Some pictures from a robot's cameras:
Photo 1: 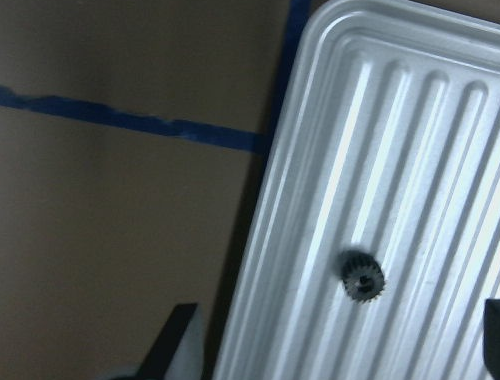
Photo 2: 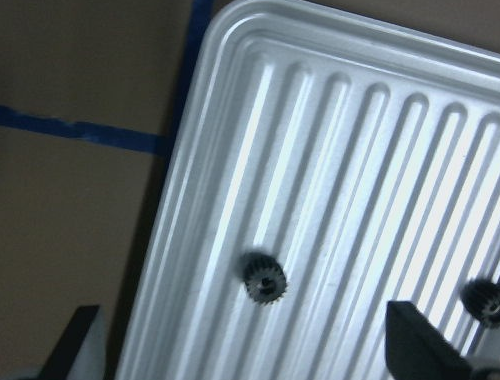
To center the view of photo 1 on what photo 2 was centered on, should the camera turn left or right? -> right
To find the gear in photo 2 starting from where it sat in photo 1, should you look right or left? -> left
